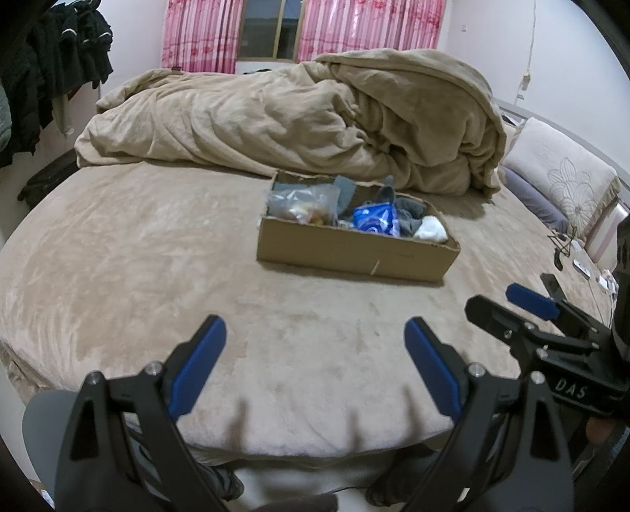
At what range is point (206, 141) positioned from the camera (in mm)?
433

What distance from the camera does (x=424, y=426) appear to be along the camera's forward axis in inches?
7.26

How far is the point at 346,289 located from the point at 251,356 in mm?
136

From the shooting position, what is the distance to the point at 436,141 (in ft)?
1.366

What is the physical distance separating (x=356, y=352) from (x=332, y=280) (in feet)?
0.307

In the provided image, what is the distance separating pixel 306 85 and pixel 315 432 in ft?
2.349

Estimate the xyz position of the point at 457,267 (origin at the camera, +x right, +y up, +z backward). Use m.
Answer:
(0.239, -0.021, -0.350)

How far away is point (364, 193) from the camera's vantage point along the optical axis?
0.353 m

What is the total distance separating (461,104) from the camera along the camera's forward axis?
0.325 m

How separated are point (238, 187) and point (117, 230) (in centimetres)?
23.2

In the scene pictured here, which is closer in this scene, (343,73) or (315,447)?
(315,447)

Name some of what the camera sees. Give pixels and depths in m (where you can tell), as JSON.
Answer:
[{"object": "window", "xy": [272, 32]}, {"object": "bed", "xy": [138, 251], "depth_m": 0.263}]

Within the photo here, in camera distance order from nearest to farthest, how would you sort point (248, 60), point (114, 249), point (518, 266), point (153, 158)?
point (114, 249), point (518, 266), point (153, 158), point (248, 60)

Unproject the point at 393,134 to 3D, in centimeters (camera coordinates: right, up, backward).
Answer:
(17.1, 25.4, -44.9)

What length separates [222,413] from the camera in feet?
0.539

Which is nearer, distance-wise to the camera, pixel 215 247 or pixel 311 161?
pixel 215 247

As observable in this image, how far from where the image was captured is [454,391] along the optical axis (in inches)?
2.47

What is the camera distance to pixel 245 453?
14.8cm
